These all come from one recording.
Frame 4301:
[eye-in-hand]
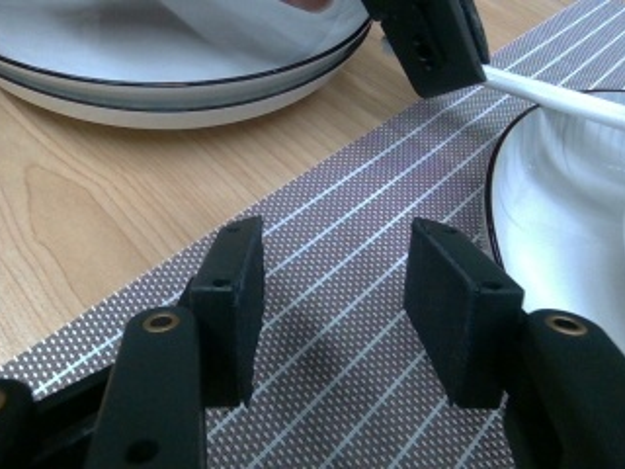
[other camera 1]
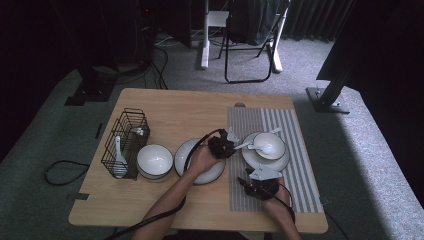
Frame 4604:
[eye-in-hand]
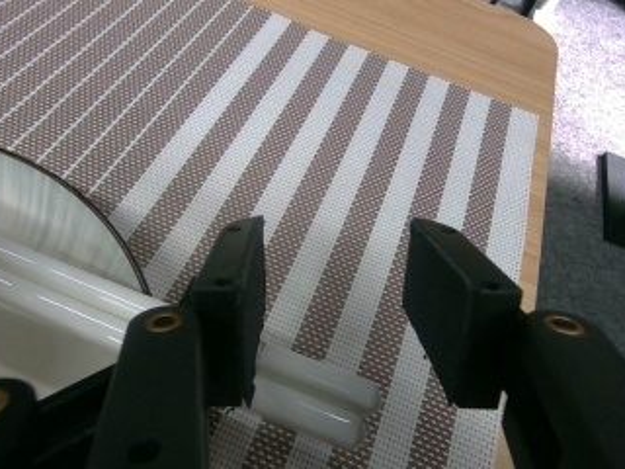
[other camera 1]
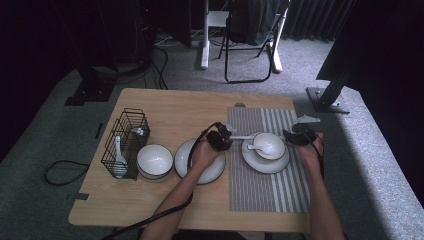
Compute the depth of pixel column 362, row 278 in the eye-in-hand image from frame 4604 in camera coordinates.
roughly 15.6 cm
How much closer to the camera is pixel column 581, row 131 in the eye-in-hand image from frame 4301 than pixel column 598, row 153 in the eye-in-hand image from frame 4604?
101.1 cm
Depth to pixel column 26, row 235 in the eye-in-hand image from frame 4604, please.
roughly 12.3 cm
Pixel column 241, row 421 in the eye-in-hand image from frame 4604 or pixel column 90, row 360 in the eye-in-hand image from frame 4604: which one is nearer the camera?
pixel column 90, row 360 in the eye-in-hand image from frame 4604
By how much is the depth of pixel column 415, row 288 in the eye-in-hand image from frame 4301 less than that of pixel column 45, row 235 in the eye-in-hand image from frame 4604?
2.5 cm
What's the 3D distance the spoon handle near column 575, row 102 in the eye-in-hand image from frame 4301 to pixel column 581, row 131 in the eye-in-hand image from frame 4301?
roughly 2.6 cm
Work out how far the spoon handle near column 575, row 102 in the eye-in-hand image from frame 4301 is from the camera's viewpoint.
roughly 15.6 cm
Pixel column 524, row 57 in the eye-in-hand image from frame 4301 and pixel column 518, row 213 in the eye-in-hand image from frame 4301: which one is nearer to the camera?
pixel column 518, row 213 in the eye-in-hand image from frame 4301
